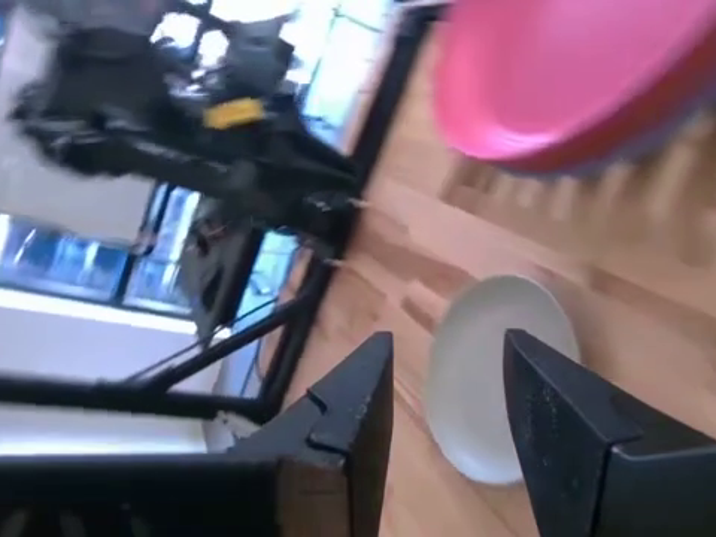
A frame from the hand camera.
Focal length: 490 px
I need the actual distance from the spot at pixel 697,342 to the spot at pixel 191,152, not the on-screen one.
0.442 metres
I need the actual distance from the spot at pixel 126,217 to the spot at pixel 29,236, not the on-screen one.
0.656 metres
I need the actual distance from the spot at pixel 715,370 to the spot at pixel 376,205, not the on-screen one.
0.540 metres
